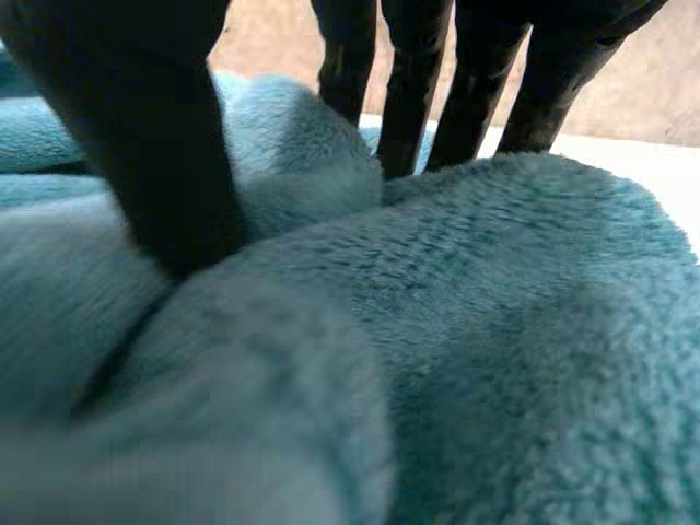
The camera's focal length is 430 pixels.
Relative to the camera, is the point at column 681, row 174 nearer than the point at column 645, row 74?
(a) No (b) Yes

b

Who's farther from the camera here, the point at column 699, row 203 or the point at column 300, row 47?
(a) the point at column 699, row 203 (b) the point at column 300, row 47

b

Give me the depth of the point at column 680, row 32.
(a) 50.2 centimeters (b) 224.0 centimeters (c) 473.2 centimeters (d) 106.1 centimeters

a

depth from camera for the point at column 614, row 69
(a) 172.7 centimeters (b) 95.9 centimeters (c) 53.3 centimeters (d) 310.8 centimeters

c

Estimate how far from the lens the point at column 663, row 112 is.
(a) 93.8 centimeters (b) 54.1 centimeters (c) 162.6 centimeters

b

